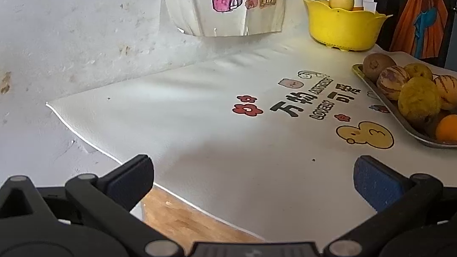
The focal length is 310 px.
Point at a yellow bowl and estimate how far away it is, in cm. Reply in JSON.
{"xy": [336, 28], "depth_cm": 68.2}
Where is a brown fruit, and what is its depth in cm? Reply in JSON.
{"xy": [373, 62], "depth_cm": 46.0}
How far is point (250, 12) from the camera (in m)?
0.549
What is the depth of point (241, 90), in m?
0.382
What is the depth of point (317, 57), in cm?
61.8
